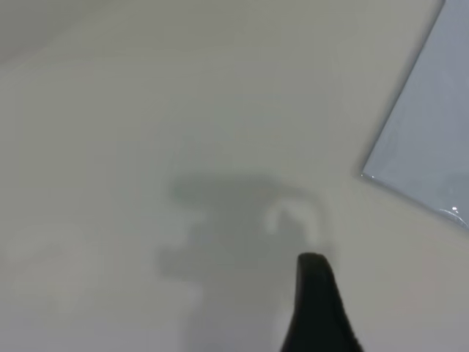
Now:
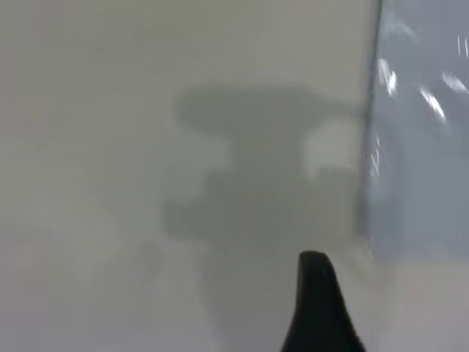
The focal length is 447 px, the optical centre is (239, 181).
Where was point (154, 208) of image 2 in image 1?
[204, 182]
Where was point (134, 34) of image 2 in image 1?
[226, 56]
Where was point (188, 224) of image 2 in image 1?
[227, 200]
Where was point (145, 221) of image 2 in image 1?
[195, 190]
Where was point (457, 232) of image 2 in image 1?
[427, 256]
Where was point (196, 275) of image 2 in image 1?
[222, 241]
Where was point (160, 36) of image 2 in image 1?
[244, 62]
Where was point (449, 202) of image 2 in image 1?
[425, 232]
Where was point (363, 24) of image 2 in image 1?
[389, 90]
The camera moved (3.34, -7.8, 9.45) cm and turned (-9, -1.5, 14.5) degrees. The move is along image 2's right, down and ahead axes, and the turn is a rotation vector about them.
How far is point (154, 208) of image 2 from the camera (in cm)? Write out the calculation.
Same point in image 1: (204, 182)
Lens distortion: small
Without the rotation = (204, 182) rotated by (9, 1.5, -14.5) degrees = (208, 119)
Parallax in y = 119 − 208 = -89 px
Pixels from centre = 119 − 181 = -62 px
Depth = (focal length × move down − pixels from centre × move ahead) / parallax = (447 × (-7.8) − (-62) × 9.45) / (-89) = (-3486.6 − (-585.9)) / (-89) = -2900.7 / (-89) = 32.6 cm
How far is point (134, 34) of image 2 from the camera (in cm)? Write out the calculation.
Same point in image 1: (226, 56)
Lens distortion: small
Without the rotation = (226, 56) rotated by (9, 1.5, -14.5) degrees = (195, -17)
Parallax in x = 195 − 134 = 61 px
Pixels from centre = 195 − 239 = -44 px
Depth = (focal length × move right − pixels from centre × move ahead) / parallax = (447 × 3.34 − (-44) × 9.45) / 61 = (1492.98 − (-415.8)) / 61 = 1908.78 / 61 = 31.3 cm
